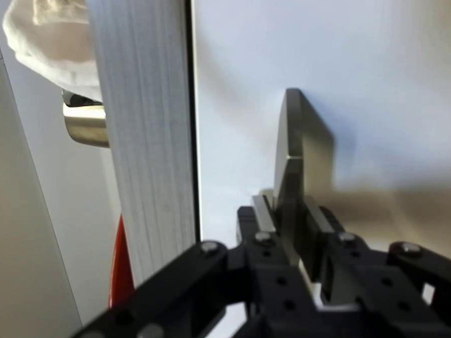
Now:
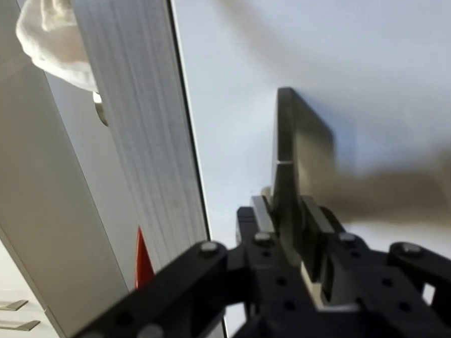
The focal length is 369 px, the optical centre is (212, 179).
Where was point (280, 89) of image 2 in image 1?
[288, 89]
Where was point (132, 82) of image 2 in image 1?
[137, 74]
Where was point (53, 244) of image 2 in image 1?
[3, 264]
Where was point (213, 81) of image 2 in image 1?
[221, 79]
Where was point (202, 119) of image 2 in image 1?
[205, 119]
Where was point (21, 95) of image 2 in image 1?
out of view
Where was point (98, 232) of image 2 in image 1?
[53, 253]
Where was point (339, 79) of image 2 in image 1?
[344, 86]
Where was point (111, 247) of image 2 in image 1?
[66, 270]
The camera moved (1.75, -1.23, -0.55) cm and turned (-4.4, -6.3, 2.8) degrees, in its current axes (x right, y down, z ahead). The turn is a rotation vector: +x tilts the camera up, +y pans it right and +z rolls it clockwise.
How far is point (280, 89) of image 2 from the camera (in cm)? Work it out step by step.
Same point in image 1: (288, 89)
Lens distortion: small
Corrected for the turn = (288, 89) rotated by (4.4, 6.3, -2.8) degrees = (328, 50)
Disparity in x = 328 − 280 = 48 px
Pixels from centre = 328 − 212 = 116 px
Depth = (focal length × move right − pixels from centre × move ahead) ÷ disparity = (369 × 1.75 − 116 × (-0.55)) ÷ 48 = (645.75 − (-63.8)) ÷ 48 = 709.55 ÷ 48 = 14.8 cm
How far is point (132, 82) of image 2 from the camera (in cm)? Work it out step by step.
Same point in image 1: (137, 74)
Lens distortion: small
Corrected for the turn = (137, 74) rotated by (4.4, 6.3, -2.8) degrees = (171, 48)
Disparity in x = 171 − 132 = 39 px
Pixels from centre = 171 − 212 = -41 px
Depth = (focal length × move right − pixels from centre × move ahead) ÷ disparity = (369 × 1.75 − (-41) × (-0.55)) ÷ 39 = (645.75 − 22.55) ÷ 39 = 623.2 ÷ 39 = 16.0 cm
